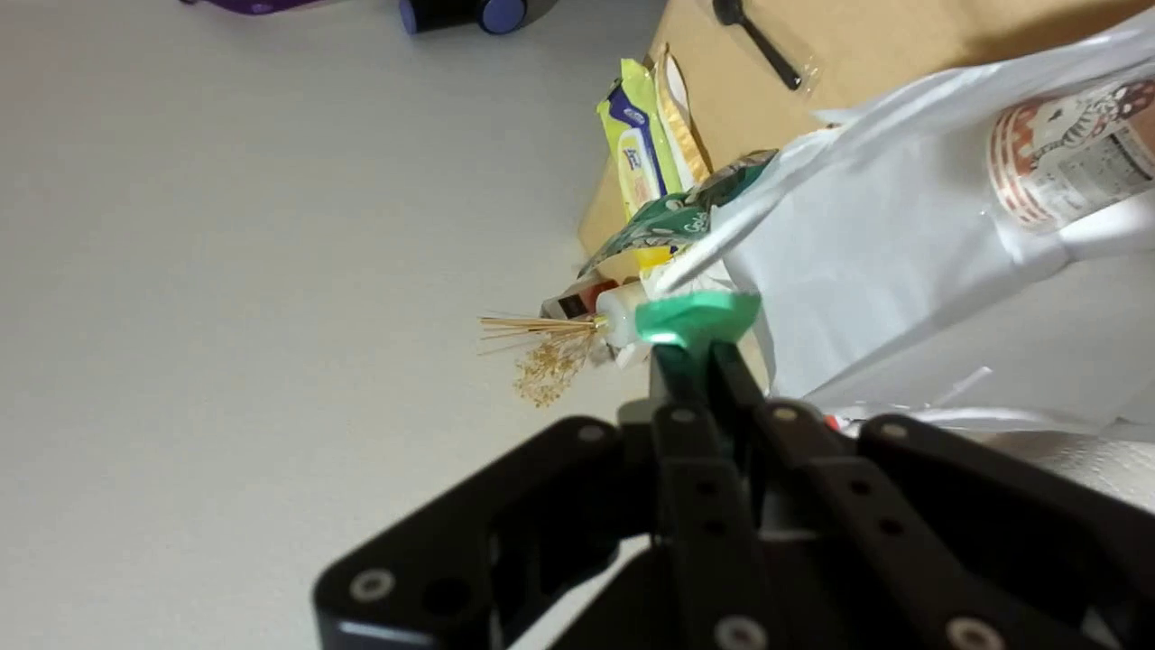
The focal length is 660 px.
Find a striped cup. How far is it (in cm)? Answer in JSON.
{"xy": [1074, 153], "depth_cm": 34.1}
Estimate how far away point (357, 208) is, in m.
1.01
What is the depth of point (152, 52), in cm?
102.3
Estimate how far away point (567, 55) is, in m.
1.30
